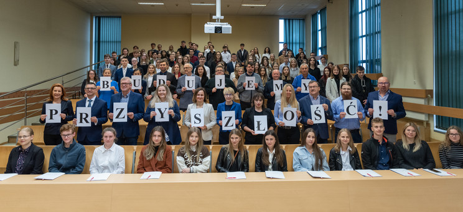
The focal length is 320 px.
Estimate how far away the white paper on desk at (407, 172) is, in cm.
306.6
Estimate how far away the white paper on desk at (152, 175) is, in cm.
297.4
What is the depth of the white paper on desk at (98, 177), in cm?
290.0
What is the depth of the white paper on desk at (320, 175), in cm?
295.5
